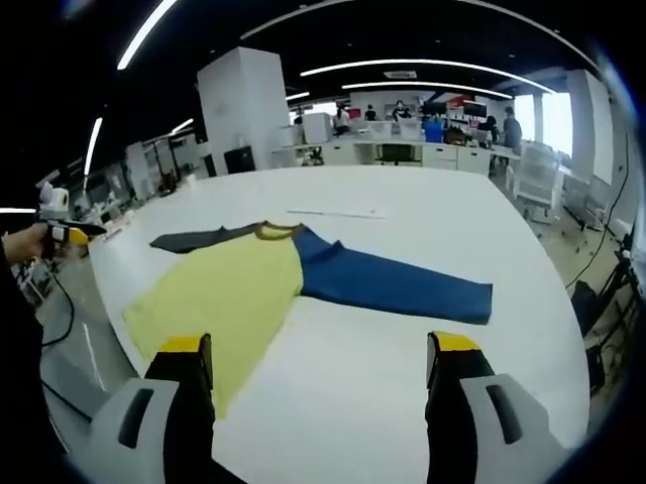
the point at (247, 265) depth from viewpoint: 16.4 inches
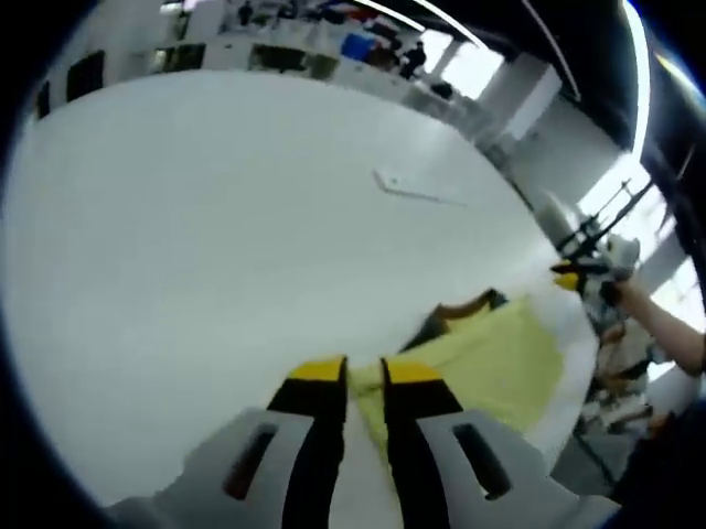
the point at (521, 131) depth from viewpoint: 125.1 inches
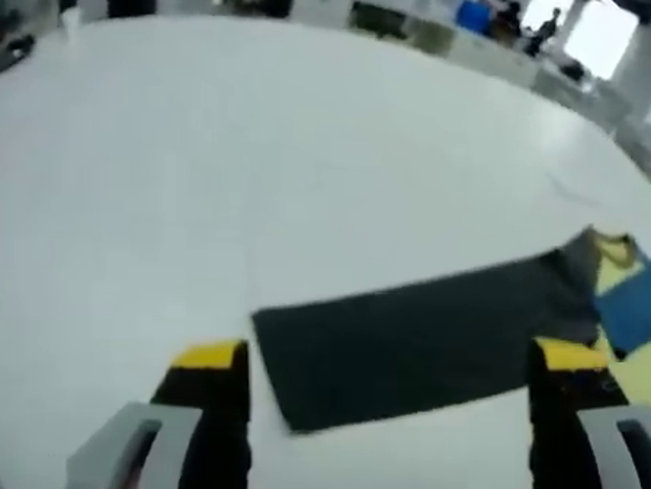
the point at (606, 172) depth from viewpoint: 21.0 inches
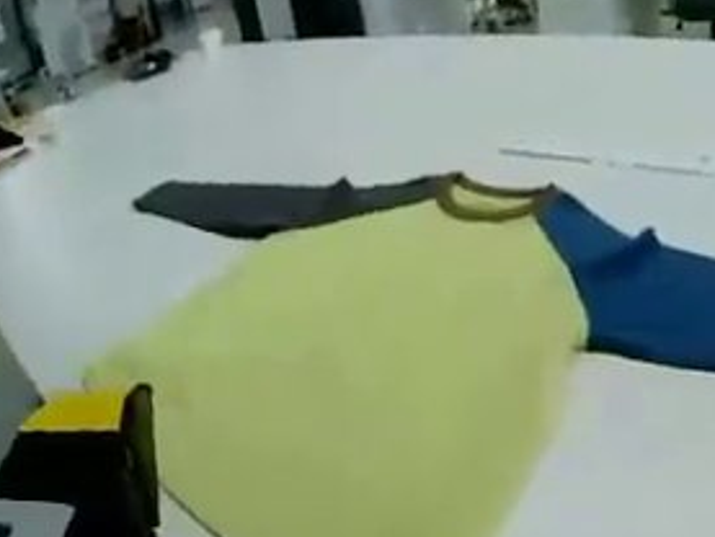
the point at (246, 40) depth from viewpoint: 148.7 inches
